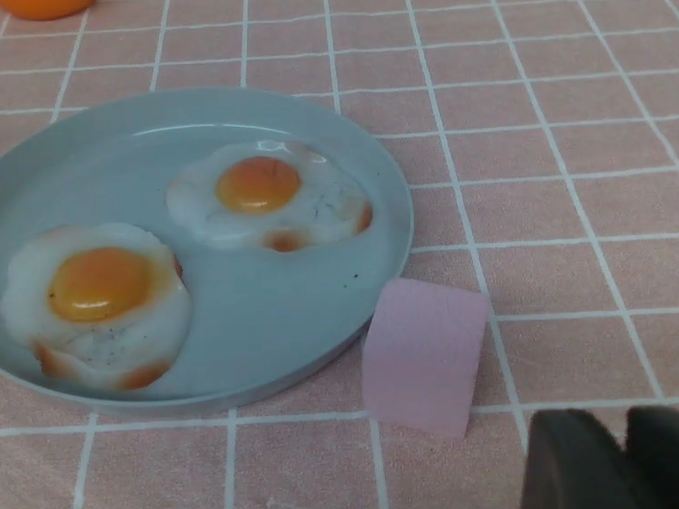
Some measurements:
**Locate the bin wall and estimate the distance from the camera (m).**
I'd need a view that shows the bin wall, and this one doesn't.

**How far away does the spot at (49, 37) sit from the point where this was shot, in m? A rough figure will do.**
Estimated at 0.46 metres.

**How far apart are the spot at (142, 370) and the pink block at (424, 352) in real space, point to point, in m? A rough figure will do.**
Roughly 0.10 metres in a straight line.

